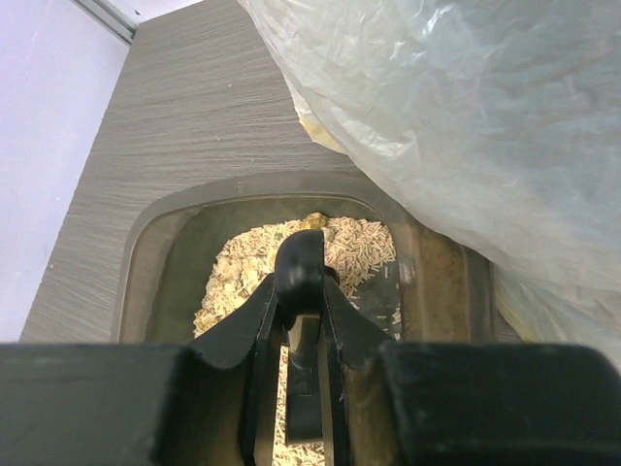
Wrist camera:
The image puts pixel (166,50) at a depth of 55 cm.
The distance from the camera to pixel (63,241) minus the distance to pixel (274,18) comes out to 45 cm.
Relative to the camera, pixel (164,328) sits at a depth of 33 cm.
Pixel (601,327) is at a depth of 14 cm.
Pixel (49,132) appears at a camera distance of 59 cm.
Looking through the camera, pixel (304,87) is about 10 cm away.
